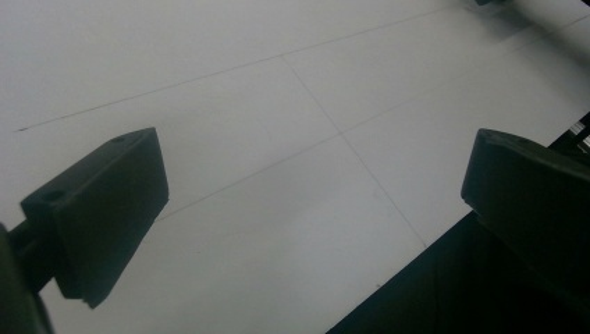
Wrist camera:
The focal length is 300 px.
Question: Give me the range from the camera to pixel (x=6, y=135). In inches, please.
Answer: 7 inches

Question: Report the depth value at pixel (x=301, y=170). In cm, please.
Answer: 22 centimeters

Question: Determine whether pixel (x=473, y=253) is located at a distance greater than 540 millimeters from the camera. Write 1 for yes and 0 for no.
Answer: 0

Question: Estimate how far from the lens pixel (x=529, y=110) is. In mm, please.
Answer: 327 millimeters

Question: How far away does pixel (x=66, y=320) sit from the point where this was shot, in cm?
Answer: 15 centimeters

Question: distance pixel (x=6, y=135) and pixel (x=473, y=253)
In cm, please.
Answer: 32 centimeters

